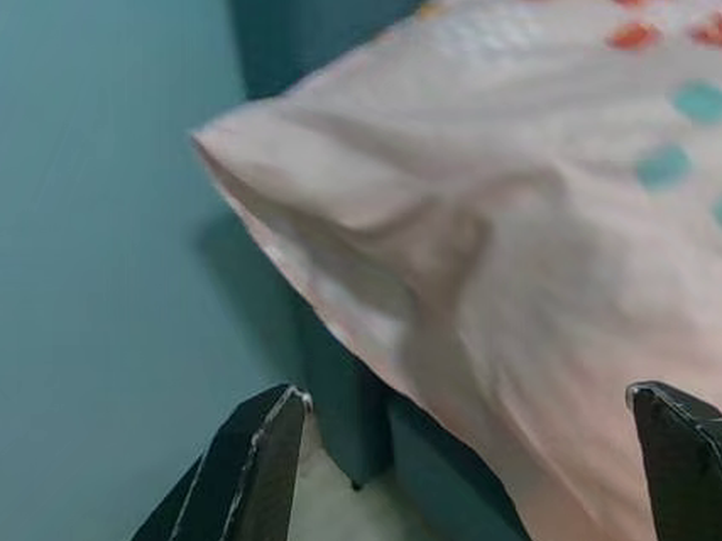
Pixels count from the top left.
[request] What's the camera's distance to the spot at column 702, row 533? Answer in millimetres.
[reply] 82 mm
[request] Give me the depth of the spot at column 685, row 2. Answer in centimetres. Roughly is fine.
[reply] 36 cm
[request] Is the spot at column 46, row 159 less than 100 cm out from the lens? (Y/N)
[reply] Y
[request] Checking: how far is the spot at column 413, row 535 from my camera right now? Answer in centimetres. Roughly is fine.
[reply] 78 cm
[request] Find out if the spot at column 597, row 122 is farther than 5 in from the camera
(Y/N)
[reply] Y
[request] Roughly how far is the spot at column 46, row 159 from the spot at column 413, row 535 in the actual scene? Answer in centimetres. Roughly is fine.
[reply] 57 cm
